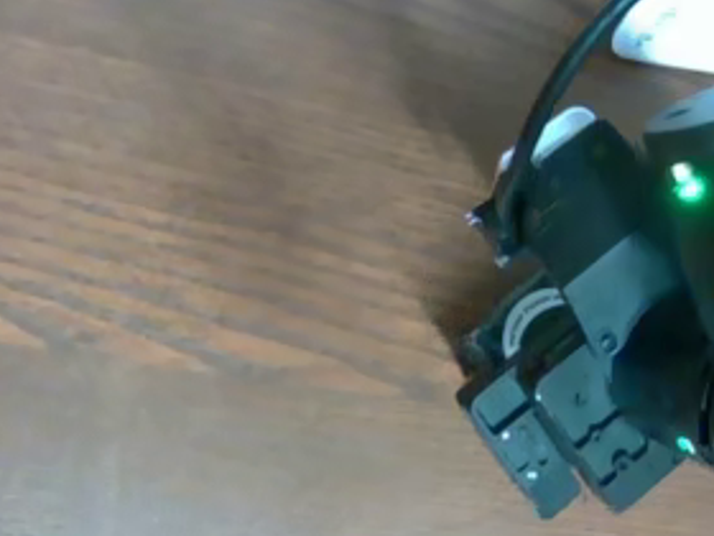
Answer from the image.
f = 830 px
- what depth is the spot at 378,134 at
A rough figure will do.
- 42 cm
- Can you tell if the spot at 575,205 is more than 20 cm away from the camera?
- yes
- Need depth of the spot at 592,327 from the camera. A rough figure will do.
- 29 cm
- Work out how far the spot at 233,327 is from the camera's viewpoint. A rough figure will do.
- 38 cm
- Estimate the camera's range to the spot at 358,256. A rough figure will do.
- 40 cm
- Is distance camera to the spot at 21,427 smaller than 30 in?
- yes
